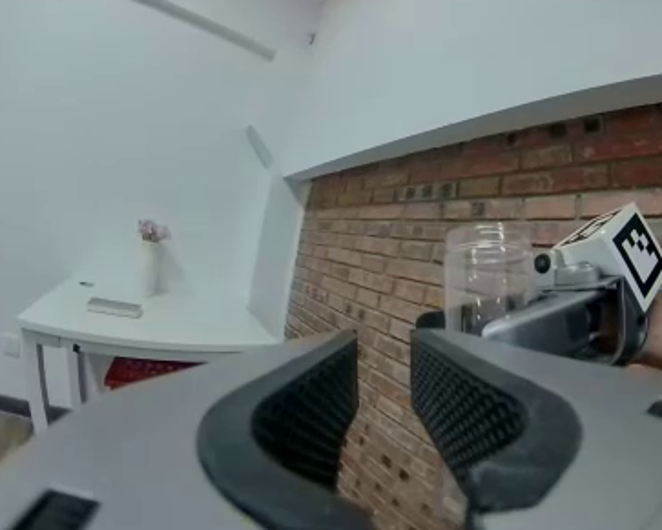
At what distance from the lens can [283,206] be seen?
135.6 cm

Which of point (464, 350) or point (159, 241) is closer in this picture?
point (464, 350)

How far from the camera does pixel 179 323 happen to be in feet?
3.178

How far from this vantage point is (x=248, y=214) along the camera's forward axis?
4.662ft

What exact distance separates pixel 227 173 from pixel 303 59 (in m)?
0.759

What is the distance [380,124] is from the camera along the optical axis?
0.739 meters

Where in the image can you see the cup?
(487, 274)

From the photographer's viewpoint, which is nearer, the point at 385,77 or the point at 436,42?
the point at 436,42

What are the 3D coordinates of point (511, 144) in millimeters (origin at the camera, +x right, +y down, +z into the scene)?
(418, -270, 509)

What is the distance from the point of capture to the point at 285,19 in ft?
4.067

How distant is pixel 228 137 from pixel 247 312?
86.0 cm

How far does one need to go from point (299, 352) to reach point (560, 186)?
594 millimetres

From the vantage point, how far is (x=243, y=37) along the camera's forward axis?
45.94 inches

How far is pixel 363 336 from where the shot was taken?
0.909 meters

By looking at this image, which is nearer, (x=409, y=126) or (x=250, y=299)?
(x=409, y=126)

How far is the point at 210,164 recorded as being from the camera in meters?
1.281

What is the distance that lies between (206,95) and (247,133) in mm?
285

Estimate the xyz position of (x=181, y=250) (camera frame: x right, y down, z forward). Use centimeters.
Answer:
(-71.6, -4.8, 128.9)
